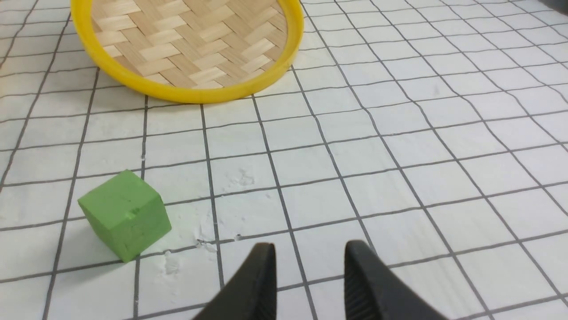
Which side edge of the image is the green cube located at (123, 208) not close to, left or right?
Answer:
right
A person stands in front of the camera, facing it. Which of their hands, right or left, is nearer to the steamer basket located at (196, 51)?
Answer:
right
Which side edge of the image, right or left, would the steamer basket located at (196, 51) reach if pushed sideways along the longest route out?
Answer:
right
Which side of centre would the green cube located at (123, 208) appear on in a copy of this photo wrongly mirrored left-to-right once, right or left?
Answer:
right
